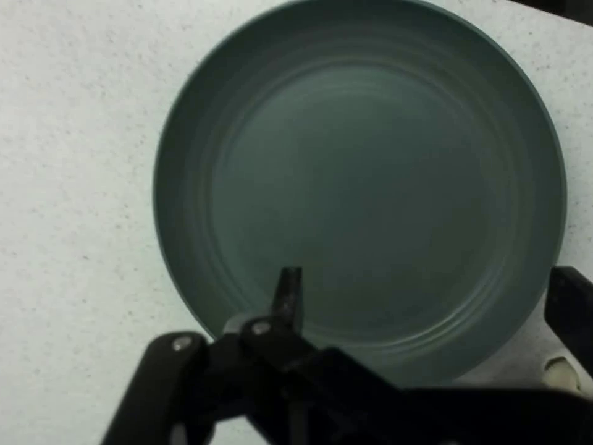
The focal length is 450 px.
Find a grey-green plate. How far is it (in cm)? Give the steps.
Location: (361, 164)
Edges: (165, 128), (561, 234)
Size in pixels = √((561 − 165)² + (234 − 128)²) = 410 px
Actual size ≈ 25.6 cm
Depth = focal length × actual size / size in pixels = 450 × 25.6 / 410 = 28.1 cm
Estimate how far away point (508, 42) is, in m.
0.279
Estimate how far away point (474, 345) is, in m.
0.299
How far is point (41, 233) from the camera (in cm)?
34.0
